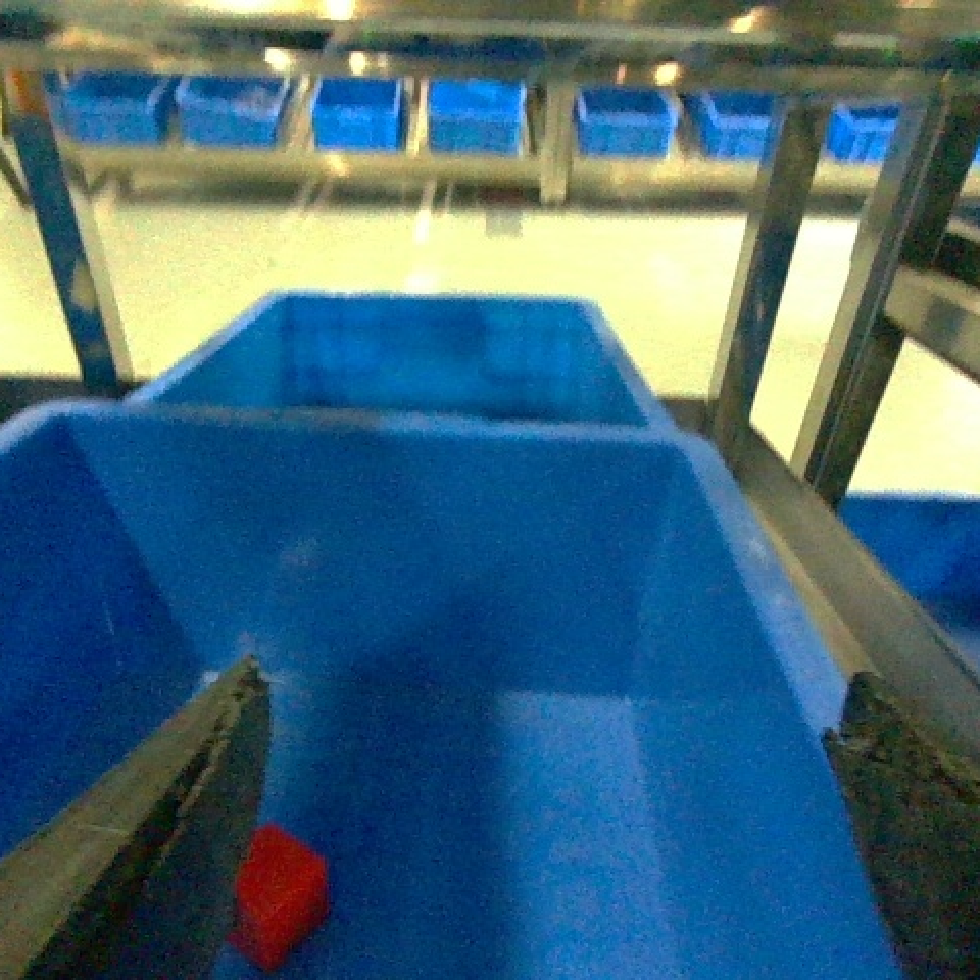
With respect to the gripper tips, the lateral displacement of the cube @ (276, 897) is 9.2 cm to the left.
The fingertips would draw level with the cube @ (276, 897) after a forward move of 12.4 cm.
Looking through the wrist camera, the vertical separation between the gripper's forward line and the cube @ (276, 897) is 22.7 cm down.
